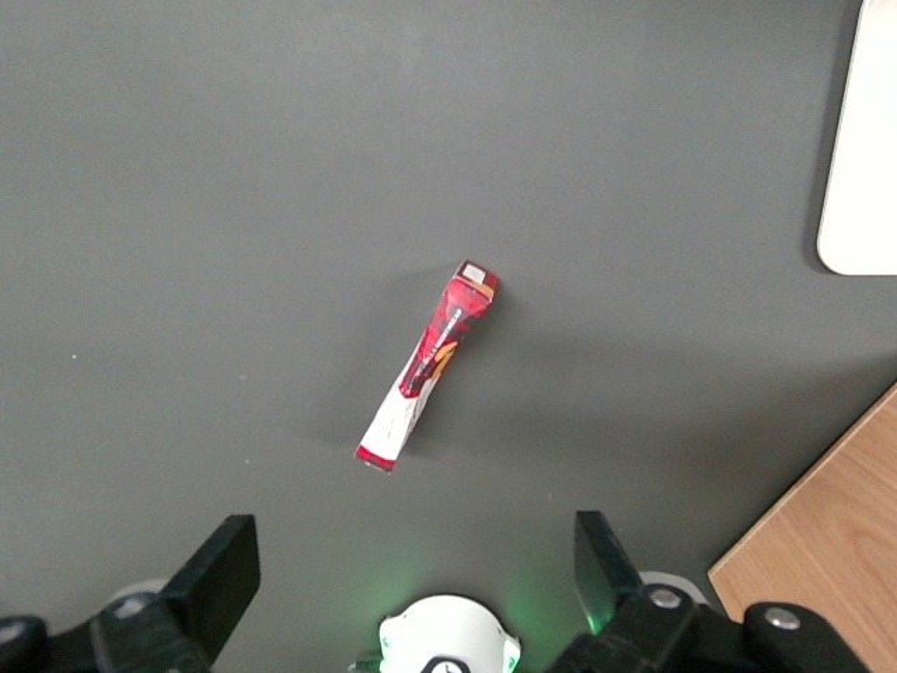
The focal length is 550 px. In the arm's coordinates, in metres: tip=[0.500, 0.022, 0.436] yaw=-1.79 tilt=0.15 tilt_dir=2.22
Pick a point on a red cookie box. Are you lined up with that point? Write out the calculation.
Red cookie box: at (426, 366)
Going straight down, the gripper lands at: (473, 296)
Gap right in the image ~ -0.045 m
Gap up in the image ~ -0.070 m
Image right, in the arm's axes = (cos(yaw), sin(yaw)) = (cos(-1.79), sin(-1.79)) = (-0.217, -0.976)
Image up, in the arm's axes = (-sin(yaw), cos(yaw)) = (0.976, -0.217)
Move = gap right * image right + gap up * image up = -0.045 * (-0.217, -0.976) + (-0.070) * (0.976, -0.217) = (-0.059, 0.059) m
Goal = tip + move = (0.500, 0.022) + (-0.059, 0.059) = (0.441, 0.081) m
Length of the move = sqrt((-0.059)**2 + 0.059**2) = 0.083 m
Lined up (within 0.02 m)? 0.083 >= 0.02, so no
